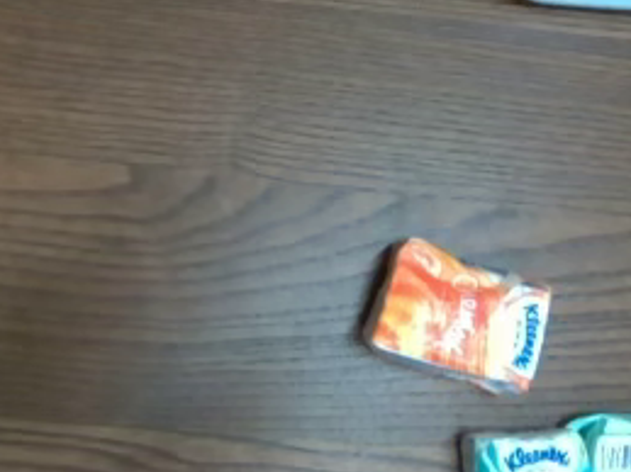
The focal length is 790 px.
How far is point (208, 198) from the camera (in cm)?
37.7
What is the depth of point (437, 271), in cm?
35.2
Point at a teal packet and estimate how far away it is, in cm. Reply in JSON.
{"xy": [525, 470], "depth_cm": 34.5}
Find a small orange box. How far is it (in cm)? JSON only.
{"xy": [459, 319], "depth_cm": 34.7}
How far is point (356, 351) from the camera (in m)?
0.38
